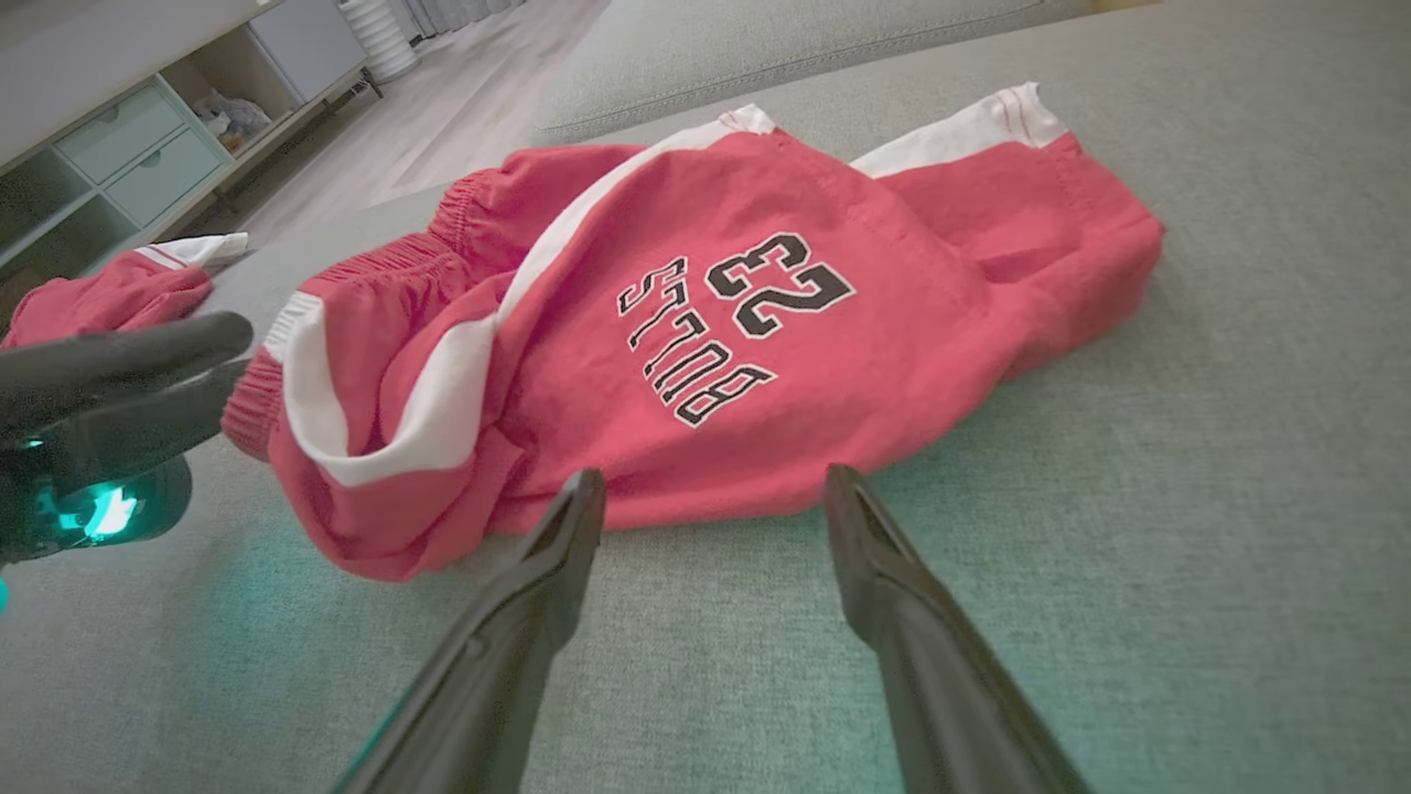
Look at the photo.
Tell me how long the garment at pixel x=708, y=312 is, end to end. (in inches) 9.7 inches
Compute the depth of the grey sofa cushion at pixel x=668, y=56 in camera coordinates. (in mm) 517 millimeters
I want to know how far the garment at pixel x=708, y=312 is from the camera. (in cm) 15.5 centimeters
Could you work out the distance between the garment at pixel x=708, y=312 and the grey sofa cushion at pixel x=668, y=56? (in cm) 49.5 centimeters
